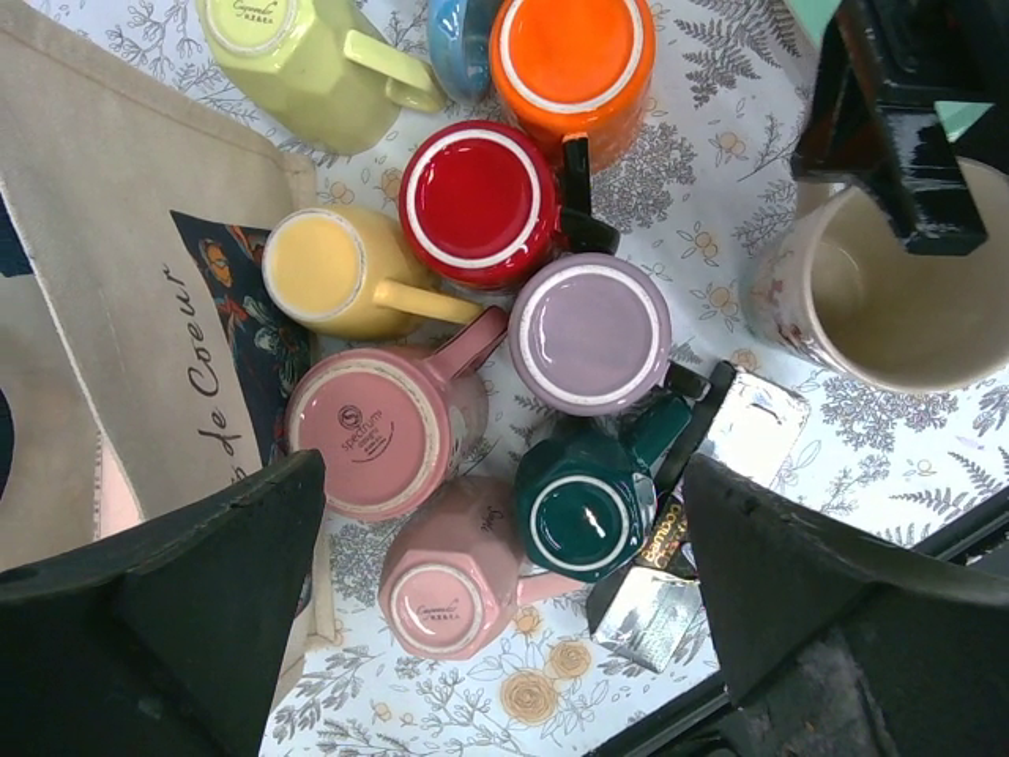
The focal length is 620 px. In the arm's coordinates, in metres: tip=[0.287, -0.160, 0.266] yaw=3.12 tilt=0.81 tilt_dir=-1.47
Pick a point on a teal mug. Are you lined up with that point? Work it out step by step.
Teal mug: pixel (584, 480)
Going straight down, the gripper lands at: (544, 403)
Offset right in the picture ≈ 0.021 m
Offset up in the picture ≈ -0.034 m
Picture right, in the arm's axes = (cos(yaw), sin(yaw)) = (cos(3.12), sin(3.12)) = (-1.000, 0.022)
Picture up, in the arm's axes = (-sin(yaw), cos(yaw)) = (-0.022, -1.000)
Move = offset right · picture right + offset up · picture up = 0.021 · (-1.000, 0.022) + (-0.034) · (-0.022, -1.000) = (-0.020, 0.034) m
New position = tip + move = (0.287, -0.160) + (-0.020, 0.034) = (0.267, -0.126) m
Distance to move = √((-0.020)² + 0.034²) = 0.039 m
Lined up (within 0.02 m)? 0.039 ≥ 0.02, so no
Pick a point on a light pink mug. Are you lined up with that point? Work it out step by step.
Light pink mug: pixel (394, 417)
Going straight down, the gripper lands at: (544, 403)
Offset right in the picture ≈ -0.071 m
Offset up in the picture ≈ -0.007 m
Picture right, in the arm's axes = (cos(yaw), sin(yaw)) = (cos(3.12), sin(3.12)) = (-1.000, 0.022)
Picture up, in the arm's axes = (-sin(yaw), cos(yaw)) = (-0.022, -1.000)
Move = offset right · picture right + offset up · picture up = -0.071 · (-1.000, 0.022) + (-0.007) · (-0.022, -1.000) = (0.071, 0.005) m
New position = tip + move = (0.287, -0.160) + (0.071, 0.005) = (0.358, -0.155) m
Distance to move = √(0.071² + 0.005²) = 0.071 m
Lined up (within 0.02 m)? 0.071 ≥ 0.02, so no
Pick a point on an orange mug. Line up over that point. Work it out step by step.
Orange mug: pixel (573, 62)
Going straight down, the gripper lands at: (544, 403)
Offset right in the picture ≈ 0.011 m
Offset up in the picture ≈ 0.169 m
Picture right, in the arm's axes = (cos(yaw), sin(yaw)) = (cos(3.12), sin(3.12)) = (-1.000, 0.022)
Picture up, in the arm's axes = (-sin(yaw), cos(yaw)) = (-0.022, -1.000)
Move = offset right · picture right + offset up · picture up = 0.011 · (-1.000, 0.022) + 0.169 · (-0.022, -1.000) = (-0.015, -0.169) m
New position = tip + move = (0.287, -0.160) + (-0.015, -0.169) = (0.272, -0.329) m
Distance to move = √((-0.015)² + (-0.169)²) = 0.170 m
Lined up before moving (within 0.02 m)? 0.170 ≥ 0.02, so no
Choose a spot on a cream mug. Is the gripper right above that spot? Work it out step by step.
Cream mug: pixel (341, 272)
Going straight down, the gripper lands at: (544, 403)
Offset right in the picture ≈ -0.101 m
Offset up in the picture ≈ 0.065 m
Picture right, in the arm's axes = (cos(yaw), sin(yaw)) = (cos(3.12), sin(3.12)) = (-1.000, 0.022)
Picture up, in the arm's axes = (-sin(yaw), cos(yaw)) = (-0.022, -1.000)
Move = offset right · picture right + offset up · picture up = -0.101 · (-1.000, 0.022) + 0.065 · (-0.022, -1.000) = (0.100, -0.067) m
New position = tip + move = (0.287, -0.160) + (0.100, -0.067) = (0.387, -0.227) m
Distance to move = √(0.100² + (-0.067)²) = 0.120 m
Lined up (within 0.02 m)? 0.120 ≥ 0.02, so no
